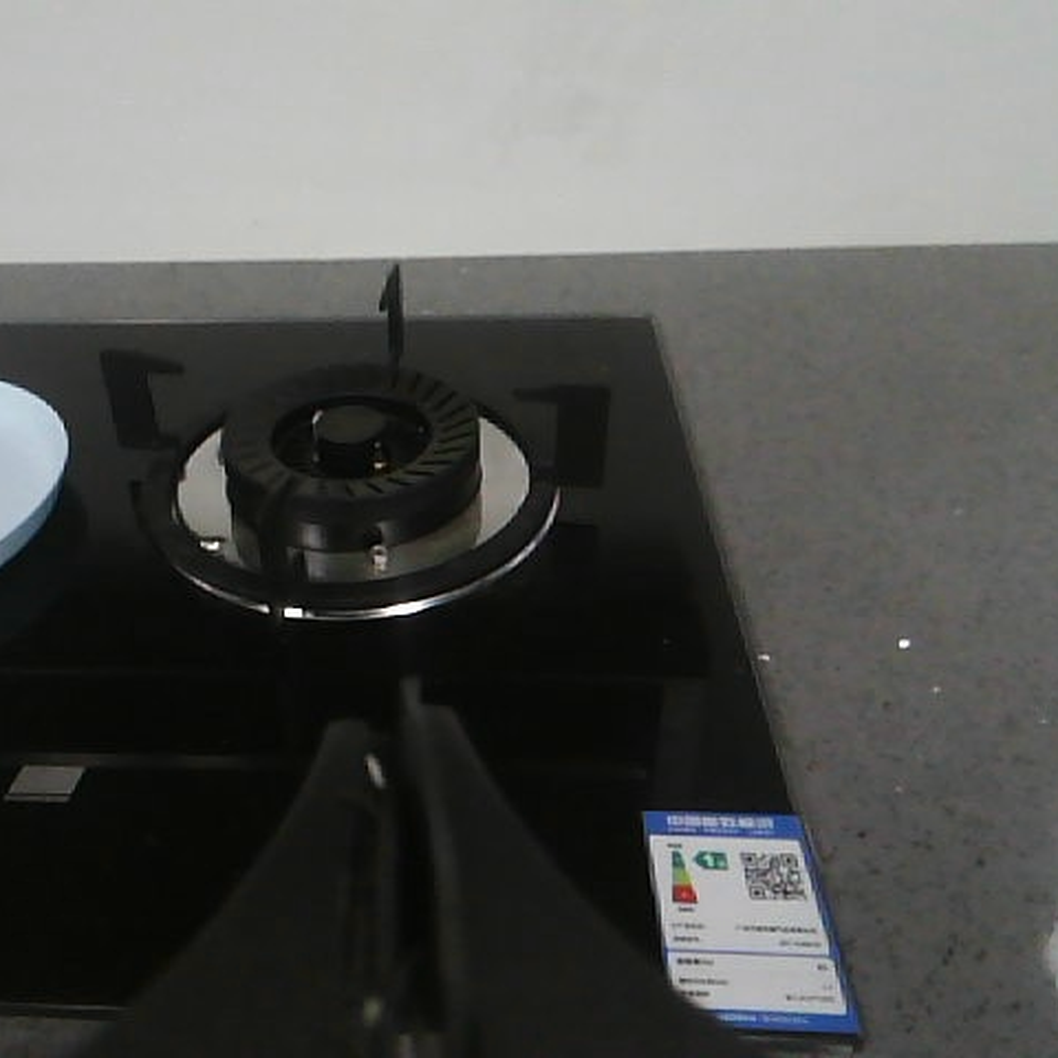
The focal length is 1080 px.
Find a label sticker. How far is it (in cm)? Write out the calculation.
Position in the image: (746, 926)
Endpoints: (663, 936), (826, 910)
Size in the image = √((826 - 663)² + (936 - 910)²) = 165 px
Physical size ≈ 4.6 cm
Depth = focal length · physical size / size in the image = 1080 · 4.6 / 165 = 30.1 cm
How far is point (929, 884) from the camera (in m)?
0.31
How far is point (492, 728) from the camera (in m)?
0.36
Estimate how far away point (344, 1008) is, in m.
0.07
